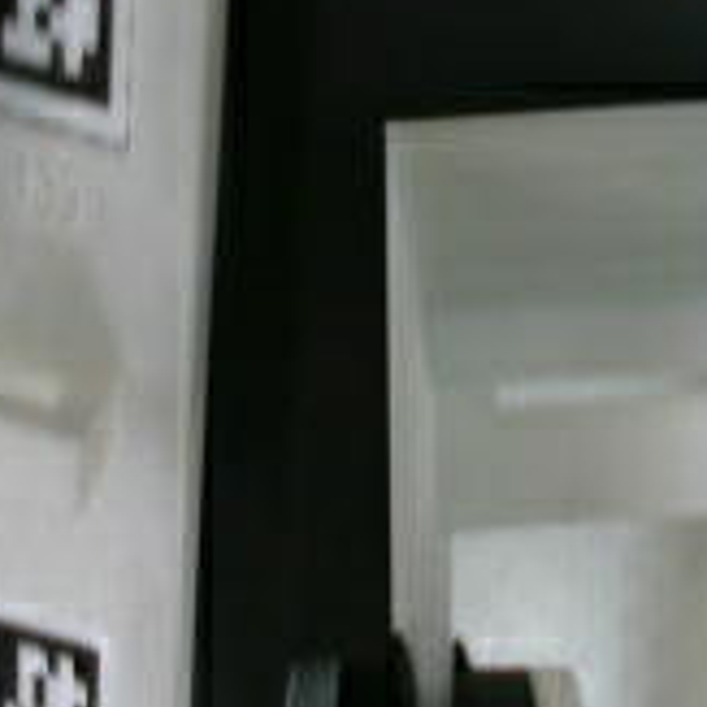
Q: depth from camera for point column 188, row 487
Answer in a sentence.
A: I'd estimate 12.6 cm.
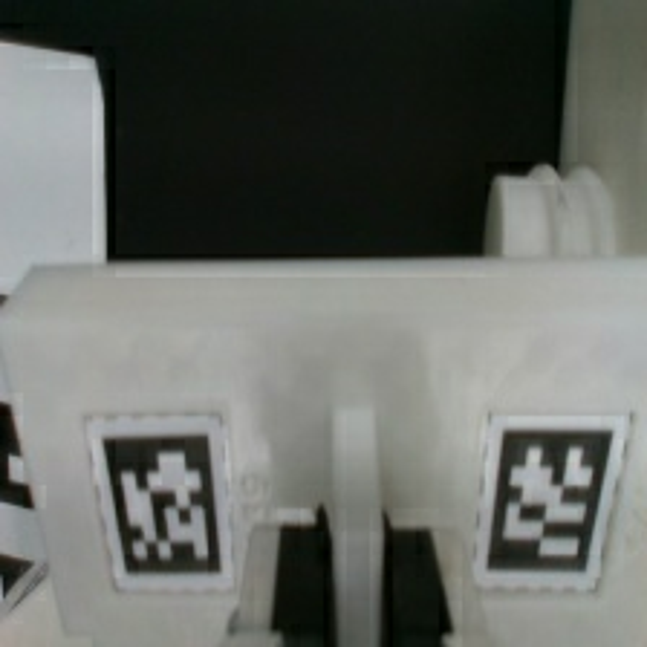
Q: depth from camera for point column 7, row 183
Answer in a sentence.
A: I'd estimate 16.1 cm.
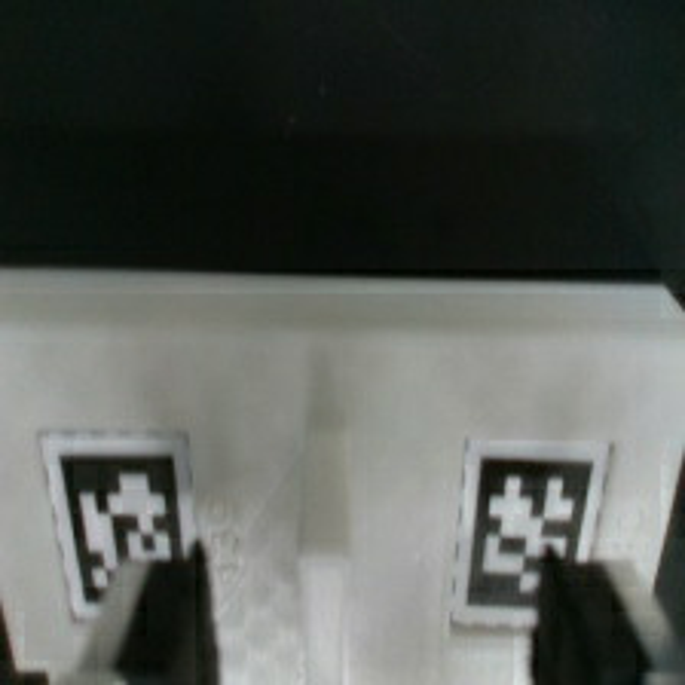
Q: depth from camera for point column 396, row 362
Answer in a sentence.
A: I'd estimate 8.1 cm.
